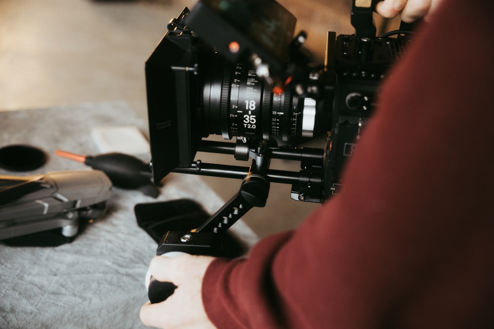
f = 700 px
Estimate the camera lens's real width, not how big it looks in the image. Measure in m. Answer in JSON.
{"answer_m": 0.079}
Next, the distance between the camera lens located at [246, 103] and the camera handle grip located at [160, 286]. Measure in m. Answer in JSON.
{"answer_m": 0.227}
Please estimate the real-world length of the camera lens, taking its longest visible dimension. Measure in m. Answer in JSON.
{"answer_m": 0.124}
